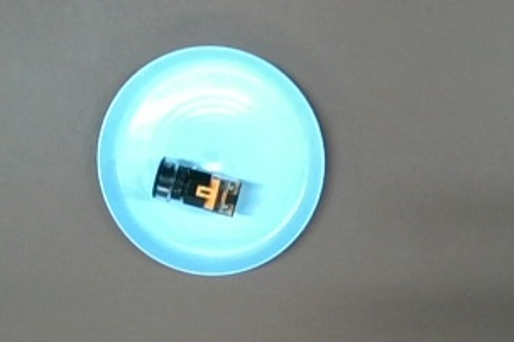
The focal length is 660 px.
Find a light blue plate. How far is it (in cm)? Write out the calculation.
Position in the image: (217, 110)
Opposite edges: (211, 46), (211, 275)
Apparent size = 275 − 46 = 229 px
Physical size ≈ 18.6 cm
Depth = focal length × physical size ÷ apparent size = 660 × 18.6 ÷ 229 = 53.6 cm
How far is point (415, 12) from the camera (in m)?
0.534
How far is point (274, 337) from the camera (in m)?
0.574
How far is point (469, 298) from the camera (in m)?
0.569
